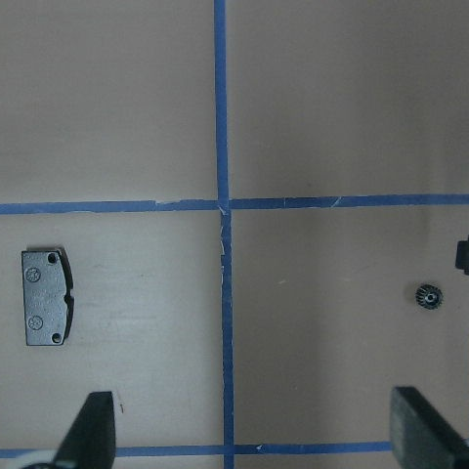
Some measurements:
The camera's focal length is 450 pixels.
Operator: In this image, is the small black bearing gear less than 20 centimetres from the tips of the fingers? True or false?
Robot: False.
